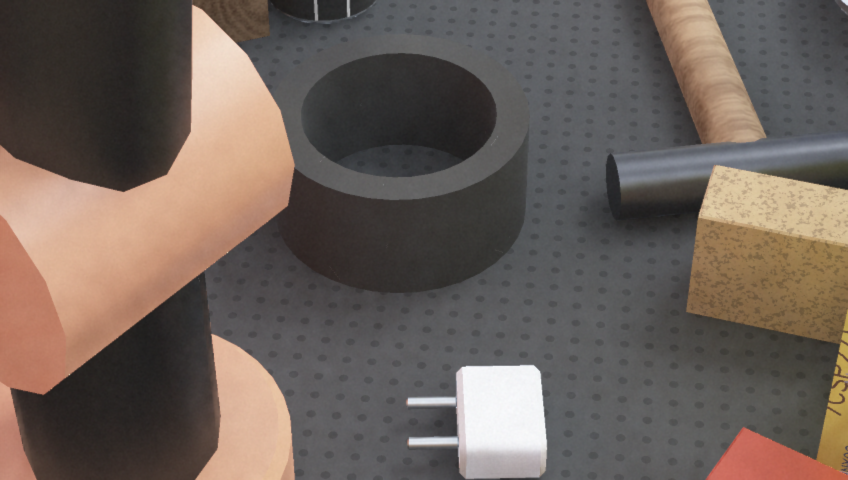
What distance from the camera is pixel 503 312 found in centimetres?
72.8

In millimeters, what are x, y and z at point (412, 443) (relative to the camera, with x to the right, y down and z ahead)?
(-4, 71, 666)

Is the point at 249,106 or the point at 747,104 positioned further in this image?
the point at 747,104

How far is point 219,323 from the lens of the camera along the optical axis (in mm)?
724

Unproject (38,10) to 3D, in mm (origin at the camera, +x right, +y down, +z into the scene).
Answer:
(-95, -57, 472)

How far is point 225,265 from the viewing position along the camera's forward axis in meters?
0.747

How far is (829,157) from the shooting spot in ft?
2.481

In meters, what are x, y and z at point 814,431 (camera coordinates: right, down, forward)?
(0.140, 0.068, 0.683)

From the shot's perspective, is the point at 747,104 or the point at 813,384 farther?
the point at 747,104

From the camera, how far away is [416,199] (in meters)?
0.703

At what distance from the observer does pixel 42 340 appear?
0.528m

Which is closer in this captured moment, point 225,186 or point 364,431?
point 225,186

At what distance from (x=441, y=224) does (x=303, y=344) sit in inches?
2.69

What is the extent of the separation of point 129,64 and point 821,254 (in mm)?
298

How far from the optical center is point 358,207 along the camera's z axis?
2.325 ft

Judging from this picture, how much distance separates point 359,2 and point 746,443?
0.323 metres

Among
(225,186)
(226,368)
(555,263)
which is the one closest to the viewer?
(225,186)

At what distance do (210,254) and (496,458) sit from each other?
149 mm

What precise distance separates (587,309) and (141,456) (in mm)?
203

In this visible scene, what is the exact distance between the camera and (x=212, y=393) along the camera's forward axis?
0.618 meters

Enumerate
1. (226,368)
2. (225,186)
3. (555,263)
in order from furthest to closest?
(555,263) → (226,368) → (225,186)

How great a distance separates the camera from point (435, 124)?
2.590 ft

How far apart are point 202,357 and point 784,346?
0.768ft
